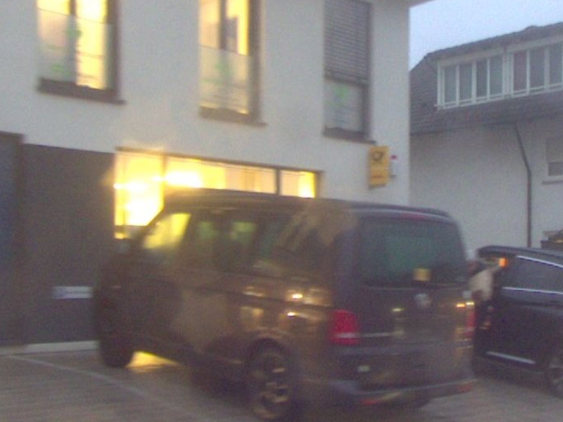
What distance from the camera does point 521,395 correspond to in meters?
9.04

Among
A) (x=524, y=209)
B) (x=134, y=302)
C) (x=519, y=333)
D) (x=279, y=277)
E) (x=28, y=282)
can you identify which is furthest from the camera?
(x=524, y=209)

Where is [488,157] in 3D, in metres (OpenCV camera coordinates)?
(6.74, -1.66, 26.61)

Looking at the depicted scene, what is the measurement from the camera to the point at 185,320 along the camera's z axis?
8.19 meters

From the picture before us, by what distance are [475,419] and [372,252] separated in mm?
2206

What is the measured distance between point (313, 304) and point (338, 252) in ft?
1.58

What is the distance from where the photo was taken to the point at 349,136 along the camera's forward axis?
14.7 m

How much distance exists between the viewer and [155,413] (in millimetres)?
7185

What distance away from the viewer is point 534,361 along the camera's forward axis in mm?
9566

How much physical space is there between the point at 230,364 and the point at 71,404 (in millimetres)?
1460

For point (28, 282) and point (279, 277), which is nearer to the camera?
point (279, 277)

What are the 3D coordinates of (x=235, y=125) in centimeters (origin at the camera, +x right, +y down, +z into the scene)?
(-69, -127, 1322)

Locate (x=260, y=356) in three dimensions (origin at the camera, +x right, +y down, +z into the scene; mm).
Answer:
(-183, 1268, 7377)

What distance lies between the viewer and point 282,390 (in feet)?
23.4

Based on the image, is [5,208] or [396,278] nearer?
[396,278]

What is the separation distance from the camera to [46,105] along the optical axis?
1134 centimetres

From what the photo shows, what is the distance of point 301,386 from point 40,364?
3.88 meters

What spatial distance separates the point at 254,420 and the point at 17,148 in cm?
579

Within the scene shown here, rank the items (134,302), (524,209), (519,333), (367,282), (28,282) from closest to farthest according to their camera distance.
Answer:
(367,282) → (134,302) → (519,333) → (28,282) → (524,209)

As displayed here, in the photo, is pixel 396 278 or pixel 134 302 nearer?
pixel 396 278

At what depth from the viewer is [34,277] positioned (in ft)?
36.3

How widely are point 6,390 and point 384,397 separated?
3532 mm

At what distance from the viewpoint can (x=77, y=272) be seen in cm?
1139
